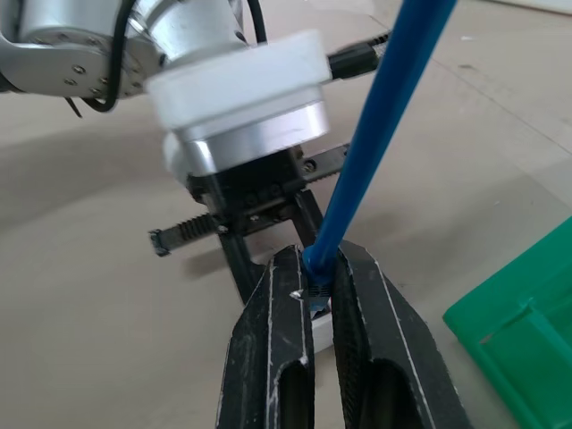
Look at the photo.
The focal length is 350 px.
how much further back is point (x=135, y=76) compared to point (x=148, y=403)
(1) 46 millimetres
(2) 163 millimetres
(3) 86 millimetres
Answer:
(1)
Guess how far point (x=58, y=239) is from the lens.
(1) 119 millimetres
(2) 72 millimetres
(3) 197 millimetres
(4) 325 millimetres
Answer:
(3)
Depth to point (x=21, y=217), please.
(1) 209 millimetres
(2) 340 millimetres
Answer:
(1)
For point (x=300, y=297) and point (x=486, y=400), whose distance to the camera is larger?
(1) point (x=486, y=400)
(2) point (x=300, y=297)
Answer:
(1)
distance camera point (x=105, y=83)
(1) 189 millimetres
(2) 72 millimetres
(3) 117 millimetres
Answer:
(1)
